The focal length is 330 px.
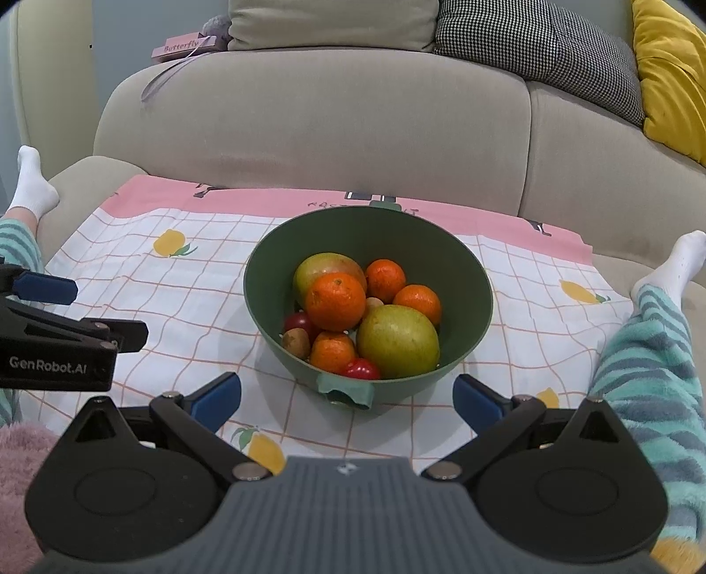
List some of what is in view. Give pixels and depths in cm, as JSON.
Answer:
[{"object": "green bowl", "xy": [467, 274], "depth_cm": 27.6}]

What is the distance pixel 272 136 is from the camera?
20.73 inches

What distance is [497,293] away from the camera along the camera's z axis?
35.5 centimetres

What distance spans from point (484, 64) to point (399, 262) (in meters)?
0.48

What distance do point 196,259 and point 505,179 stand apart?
50.4 cm

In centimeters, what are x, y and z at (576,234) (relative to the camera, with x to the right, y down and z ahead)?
(40.9, -11.2, 48.1)

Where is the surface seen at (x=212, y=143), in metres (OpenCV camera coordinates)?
(-0.259, -0.294, 0.543)

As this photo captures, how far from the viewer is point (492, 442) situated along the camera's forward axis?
6.5 cm

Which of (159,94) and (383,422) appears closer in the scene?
(383,422)

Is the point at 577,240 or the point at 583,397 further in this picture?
the point at 577,240

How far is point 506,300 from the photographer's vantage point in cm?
34.9

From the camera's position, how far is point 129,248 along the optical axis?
39.7 centimetres

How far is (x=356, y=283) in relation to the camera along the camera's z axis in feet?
0.83

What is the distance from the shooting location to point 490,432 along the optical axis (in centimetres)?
7.0

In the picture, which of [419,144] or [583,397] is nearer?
[583,397]

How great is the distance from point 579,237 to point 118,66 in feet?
4.17

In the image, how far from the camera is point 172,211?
0.46m

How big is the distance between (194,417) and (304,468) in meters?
0.05
